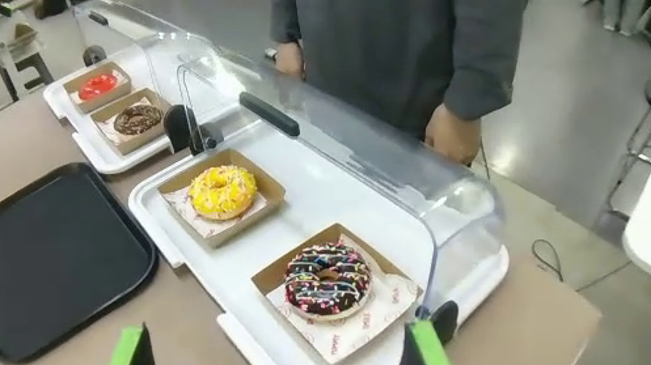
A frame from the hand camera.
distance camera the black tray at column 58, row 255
Maybe 64.1 centimeters.
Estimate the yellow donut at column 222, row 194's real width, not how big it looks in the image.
8.9 centimeters
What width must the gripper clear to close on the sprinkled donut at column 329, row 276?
Close to 9.1 centimeters.
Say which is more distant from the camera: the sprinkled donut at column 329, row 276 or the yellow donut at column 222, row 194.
The yellow donut is more distant.
